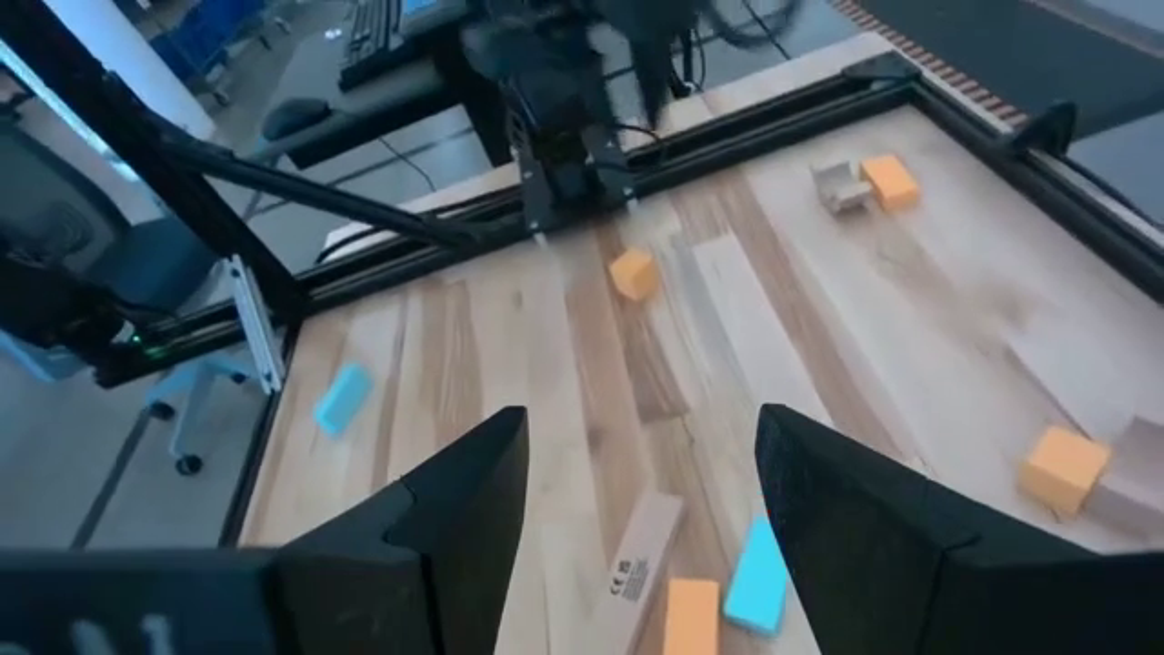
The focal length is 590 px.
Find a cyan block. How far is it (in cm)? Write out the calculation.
Location: (337, 408)
Edges: (322, 429), (364, 369)
Size in pixels = sqrt((364 - 322)**2 + (429 - 369)**2) = 73 px
Physical size ~ 6.8 cm
Distance from the camera = focal length * physical size / size in pixels = 590 * 6.8 / 73 = 55.0 cm
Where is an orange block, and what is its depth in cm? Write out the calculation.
Location: (1064, 464)
Edges: (1042, 500), (1083, 437)
Size in pixels = sqrt((1083 - 1042)**2 + (500 - 437)**2) = 75 px
Physical size ~ 4.1 cm
Distance from the camera = focal length * physical size / size in pixels = 590 * 4.1 / 75 = 32.3 cm
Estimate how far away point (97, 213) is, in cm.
187.7
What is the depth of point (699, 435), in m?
0.438
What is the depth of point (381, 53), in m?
1.008
